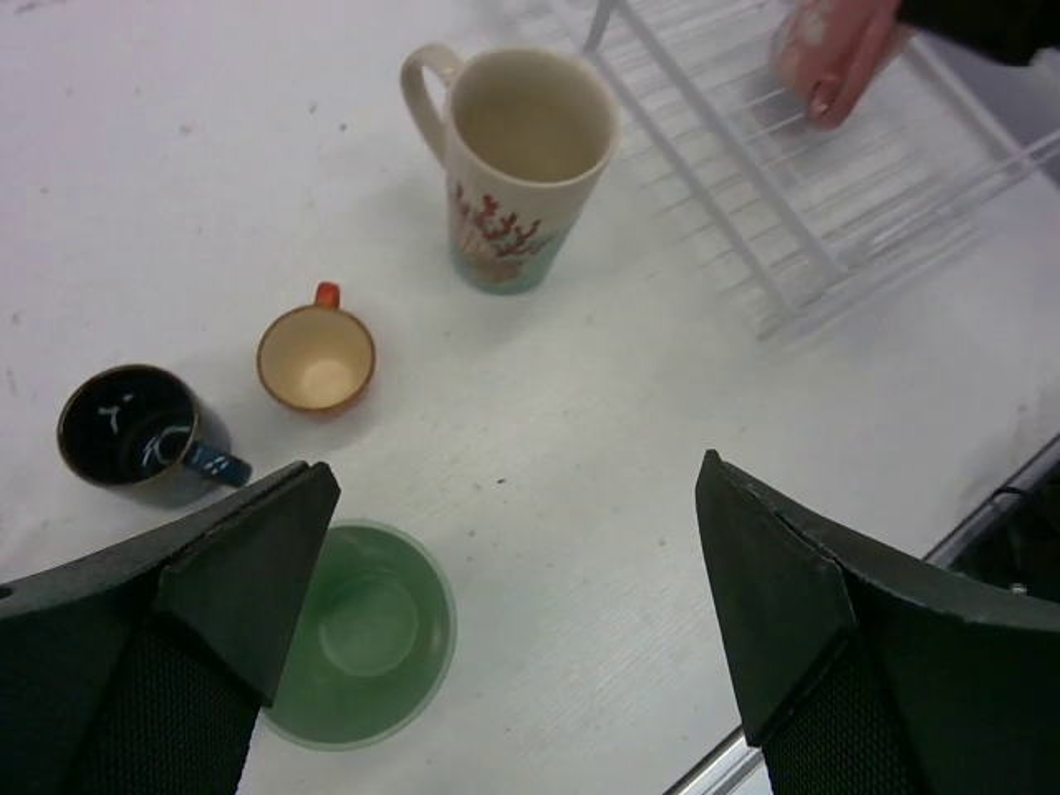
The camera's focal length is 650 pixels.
estimated width of the small dark blue cup at (138, 434)	2.5 inches
width of the painted cup at (524, 133) in scene	3.7 inches
measured depth of the painted cup at (524, 133)	15.2 inches
